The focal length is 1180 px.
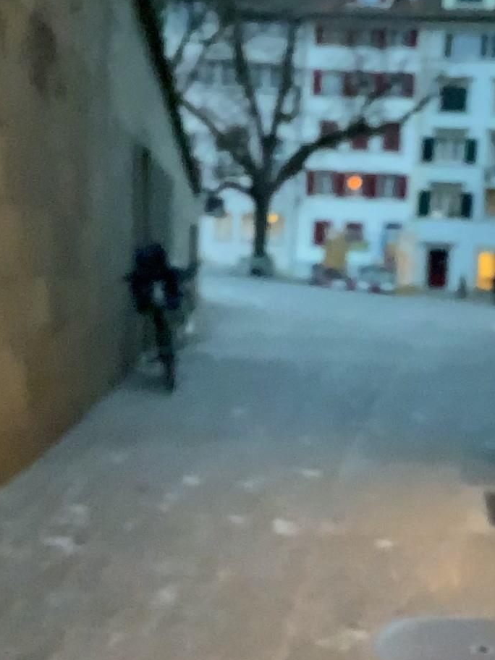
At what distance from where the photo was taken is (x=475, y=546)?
15.7 ft

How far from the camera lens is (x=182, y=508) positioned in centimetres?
502

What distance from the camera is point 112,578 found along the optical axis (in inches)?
164

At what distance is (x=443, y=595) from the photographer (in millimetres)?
4189
